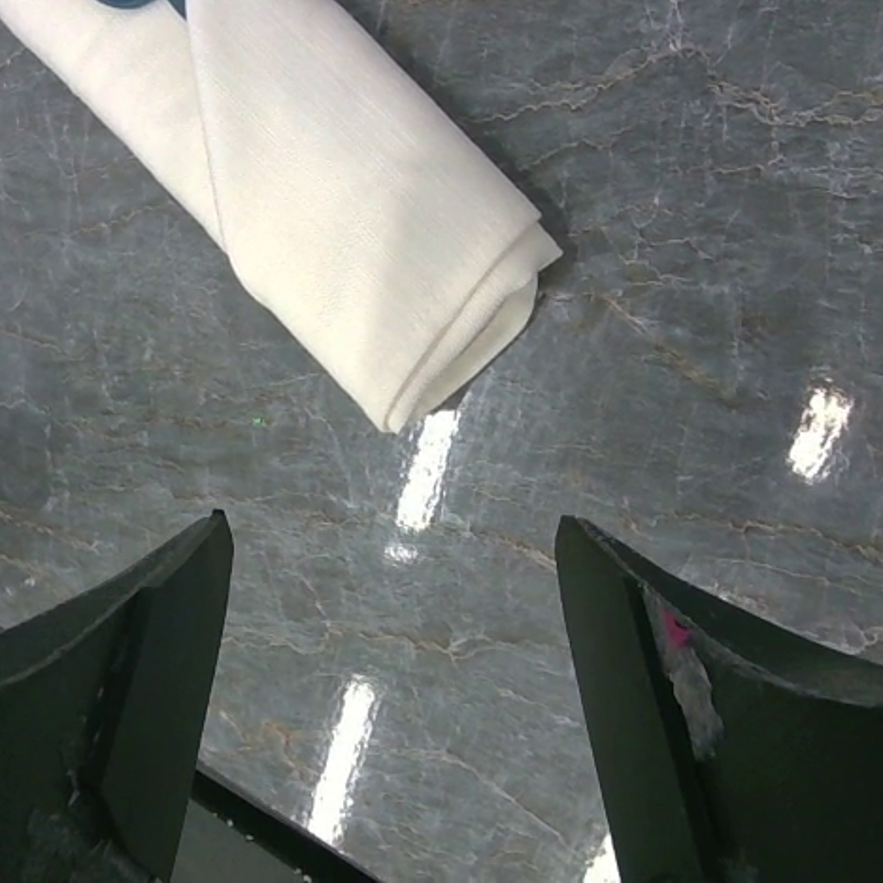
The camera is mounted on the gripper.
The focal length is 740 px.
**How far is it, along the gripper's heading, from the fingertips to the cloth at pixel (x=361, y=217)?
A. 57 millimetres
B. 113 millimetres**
B. 113 millimetres

